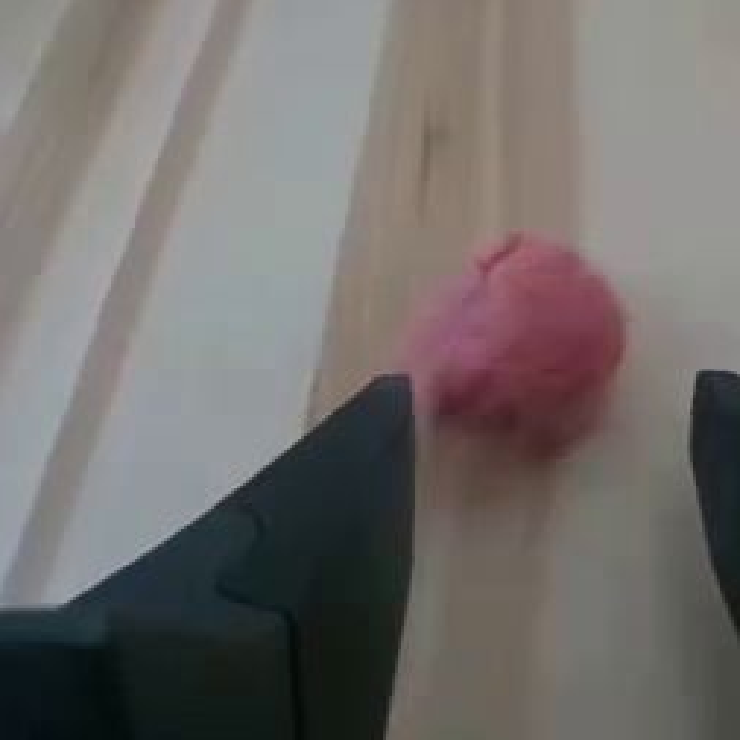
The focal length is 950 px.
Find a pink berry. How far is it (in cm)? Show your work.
Location: (519, 334)
Endpoints: (482, 431), (557, 243)
Size in pixels = sqrt((557 - 482)^2 + (431 - 243)^2) = 202 px
Real size: about 2.6 cm
Depth = focal length * real size / size in pixels = 950 * 2.6 / 202 = 12.2 cm
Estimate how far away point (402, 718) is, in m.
0.11
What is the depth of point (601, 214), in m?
0.15
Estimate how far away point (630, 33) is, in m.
0.17
